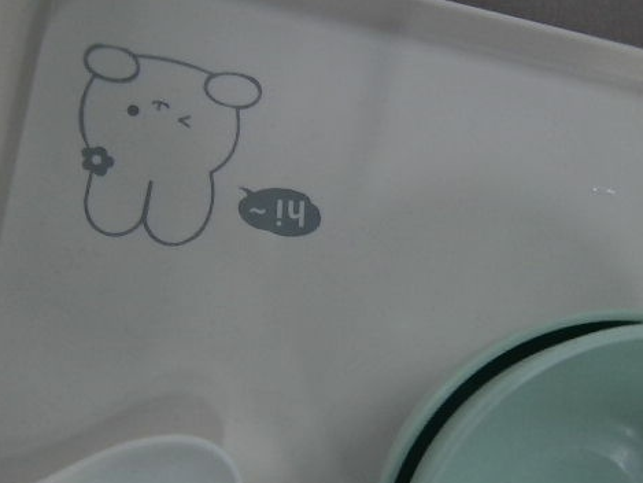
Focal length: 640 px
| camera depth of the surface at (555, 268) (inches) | 9 |
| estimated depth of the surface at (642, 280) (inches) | 9 |
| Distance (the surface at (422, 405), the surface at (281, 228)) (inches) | 3 |
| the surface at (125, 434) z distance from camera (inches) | 8 |
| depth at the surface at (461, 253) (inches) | 9 |
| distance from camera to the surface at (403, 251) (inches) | 9 |
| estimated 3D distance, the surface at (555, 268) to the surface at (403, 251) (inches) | 2 |
